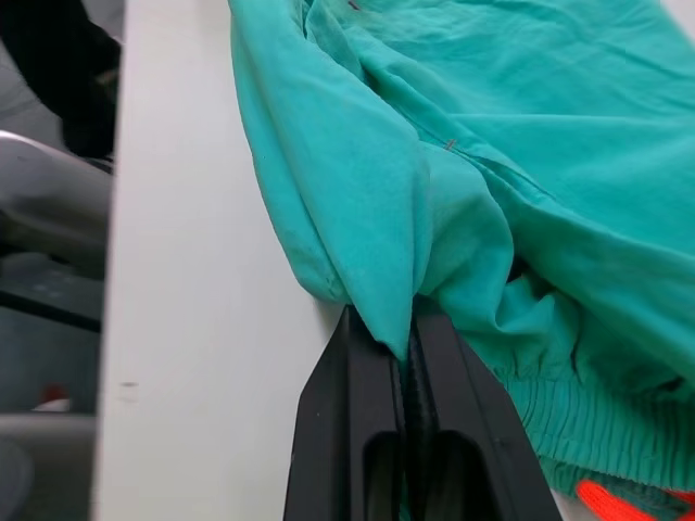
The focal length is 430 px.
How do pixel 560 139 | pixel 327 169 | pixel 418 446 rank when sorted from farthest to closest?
pixel 560 139 → pixel 327 169 → pixel 418 446

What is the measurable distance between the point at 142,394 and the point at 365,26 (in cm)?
21.1

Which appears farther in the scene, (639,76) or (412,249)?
(639,76)

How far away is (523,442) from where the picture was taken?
0.198ft

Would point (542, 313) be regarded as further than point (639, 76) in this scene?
No

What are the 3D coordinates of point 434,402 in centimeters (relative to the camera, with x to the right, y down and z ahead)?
(1.4, 2.1, 6.4)

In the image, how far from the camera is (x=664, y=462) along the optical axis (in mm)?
117

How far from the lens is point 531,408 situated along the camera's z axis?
4.54 inches

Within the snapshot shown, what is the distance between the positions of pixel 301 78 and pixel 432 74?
113 mm

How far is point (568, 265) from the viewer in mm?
124

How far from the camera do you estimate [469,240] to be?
0.11 meters

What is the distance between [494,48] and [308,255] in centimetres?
19.4

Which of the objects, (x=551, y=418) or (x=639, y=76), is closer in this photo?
(x=551, y=418)

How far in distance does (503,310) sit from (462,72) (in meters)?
0.14

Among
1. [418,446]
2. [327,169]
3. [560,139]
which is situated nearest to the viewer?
[418,446]

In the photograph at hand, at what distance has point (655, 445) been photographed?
0.12 metres

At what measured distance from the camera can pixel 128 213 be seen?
0.637ft

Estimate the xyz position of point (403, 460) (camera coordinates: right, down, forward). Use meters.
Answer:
(0.009, 0.030, 0.064)

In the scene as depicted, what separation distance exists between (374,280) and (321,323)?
0.317 feet

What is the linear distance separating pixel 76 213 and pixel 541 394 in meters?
0.40

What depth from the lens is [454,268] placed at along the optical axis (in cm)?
10.8

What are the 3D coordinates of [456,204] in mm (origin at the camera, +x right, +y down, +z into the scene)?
(28, -14, 107)

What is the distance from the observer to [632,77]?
0.21 metres
